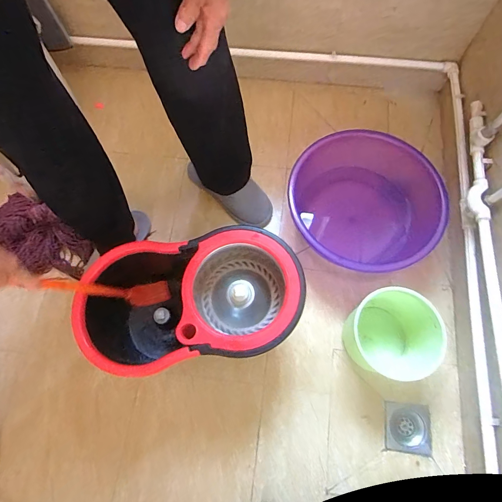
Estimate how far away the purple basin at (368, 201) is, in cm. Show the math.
Opposite edges: (287, 201), (448, 201)
True size ≈ 42.0 cm
Apparent size = 448 − 287 = 161 px
Focal length ≈ 330 px
Depth = focal length × true size ÷ apparent size = 330 × 42.0 ÷ 161 = 86.1 cm
